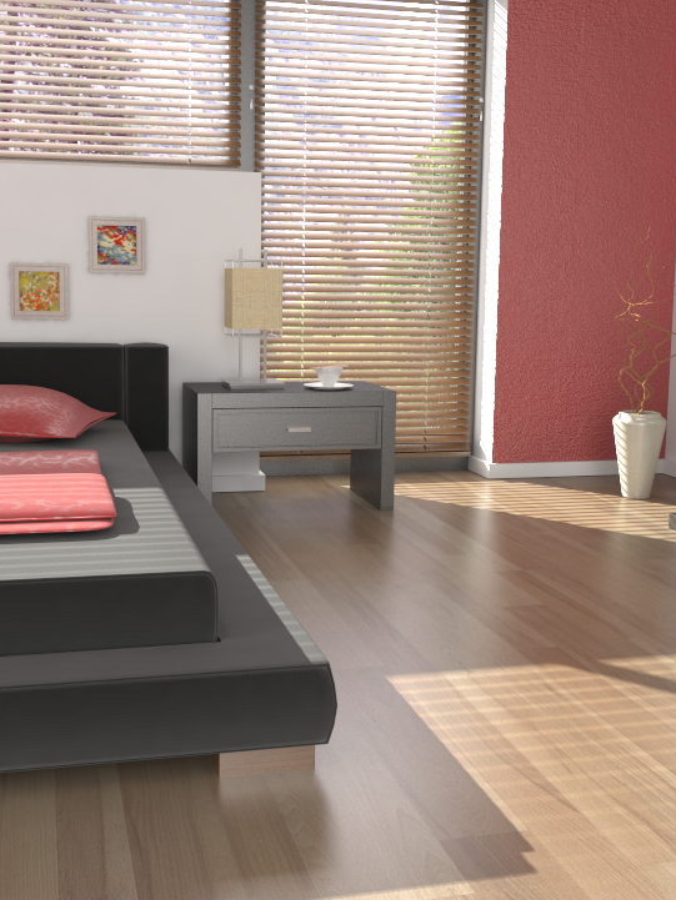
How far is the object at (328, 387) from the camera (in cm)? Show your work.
Endpoints: (303, 386), (353, 386)
Real size ≈ 17.9 cm
Apparent size = 353 - 303 = 50 px
Focal length ≈ 1110 px
Depth = focal length * real size / apparent size = 1110 * 17.9 / 50 = 397.4 cm
